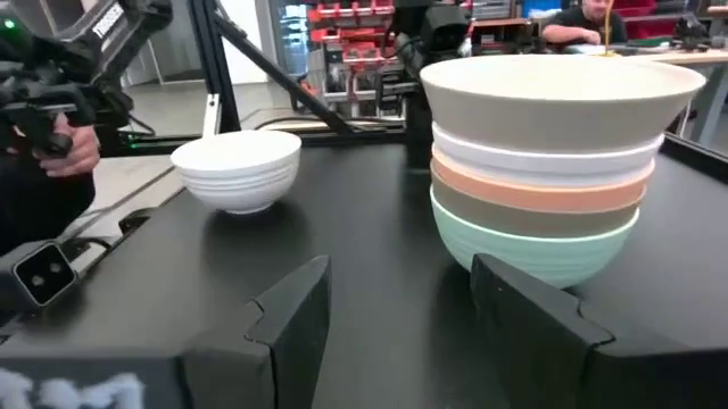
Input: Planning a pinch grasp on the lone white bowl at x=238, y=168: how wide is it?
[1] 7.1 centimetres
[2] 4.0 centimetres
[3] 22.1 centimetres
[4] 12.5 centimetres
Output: 4
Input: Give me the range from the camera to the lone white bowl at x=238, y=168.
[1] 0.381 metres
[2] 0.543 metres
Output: 1
